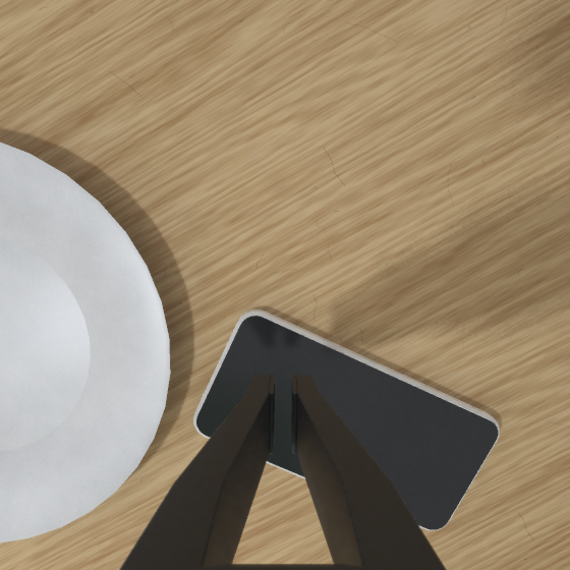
camera range to the phone near (369, 401) (mm) ... 212
the spot at (211, 269) distance from viewpoint (mm) ... 207
the spot at (143, 236) camera range (mm) ... 204
the spot at (297, 259) depth from viewpoint (mm) ... 208
